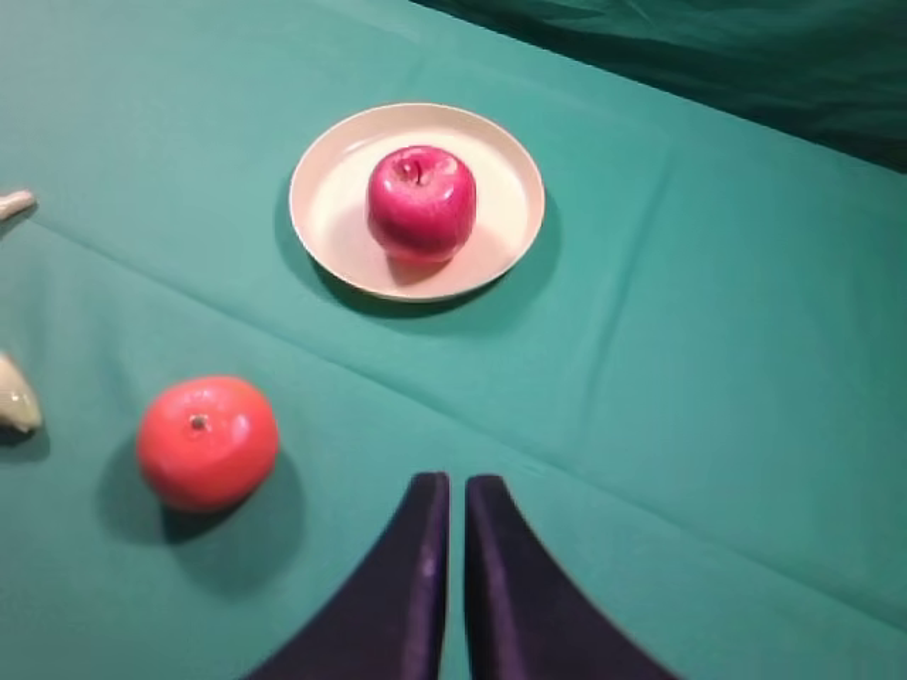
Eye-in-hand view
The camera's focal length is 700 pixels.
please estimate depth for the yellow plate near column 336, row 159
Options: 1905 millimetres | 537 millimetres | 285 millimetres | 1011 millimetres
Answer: 537 millimetres
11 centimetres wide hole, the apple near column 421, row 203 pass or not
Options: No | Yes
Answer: Yes
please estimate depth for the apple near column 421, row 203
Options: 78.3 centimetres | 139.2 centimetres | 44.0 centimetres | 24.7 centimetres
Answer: 44.0 centimetres
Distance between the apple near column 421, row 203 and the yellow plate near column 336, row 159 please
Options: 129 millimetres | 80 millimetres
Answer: 129 millimetres
